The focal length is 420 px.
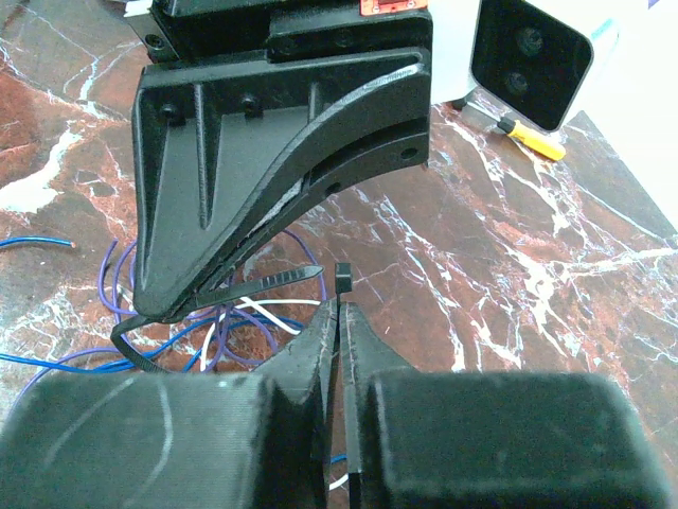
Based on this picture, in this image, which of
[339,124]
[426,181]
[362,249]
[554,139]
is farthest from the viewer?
[554,139]

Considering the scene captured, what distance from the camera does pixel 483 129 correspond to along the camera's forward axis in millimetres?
452

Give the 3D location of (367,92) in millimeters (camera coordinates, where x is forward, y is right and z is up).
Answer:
(128, 8, 51)

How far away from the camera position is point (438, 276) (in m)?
0.291

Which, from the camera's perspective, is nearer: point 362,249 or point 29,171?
point 29,171

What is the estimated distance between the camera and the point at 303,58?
137 mm

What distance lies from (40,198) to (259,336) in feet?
0.436

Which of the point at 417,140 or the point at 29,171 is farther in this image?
the point at 29,171

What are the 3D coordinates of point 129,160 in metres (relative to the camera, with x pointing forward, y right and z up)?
(0.247, -0.127, 0.058)

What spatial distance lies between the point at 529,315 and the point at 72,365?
28.4 centimetres

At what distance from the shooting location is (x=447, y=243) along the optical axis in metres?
0.316

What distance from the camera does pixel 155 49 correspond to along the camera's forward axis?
0.148 meters

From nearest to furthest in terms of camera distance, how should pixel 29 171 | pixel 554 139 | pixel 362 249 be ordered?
pixel 29 171, pixel 362 249, pixel 554 139

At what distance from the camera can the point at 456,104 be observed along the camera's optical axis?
1.476 feet

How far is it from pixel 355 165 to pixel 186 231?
66 mm

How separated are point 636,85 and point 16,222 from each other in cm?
73.1

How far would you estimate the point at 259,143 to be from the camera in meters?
0.146

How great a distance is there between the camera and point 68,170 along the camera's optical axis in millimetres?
228

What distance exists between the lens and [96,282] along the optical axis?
0.198m

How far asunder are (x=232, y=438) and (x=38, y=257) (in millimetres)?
211

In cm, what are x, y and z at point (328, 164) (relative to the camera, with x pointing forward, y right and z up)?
(15.4, -0.5, 3.4)

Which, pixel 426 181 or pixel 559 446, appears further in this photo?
pixel 426 181

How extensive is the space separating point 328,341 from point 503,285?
24.1cm
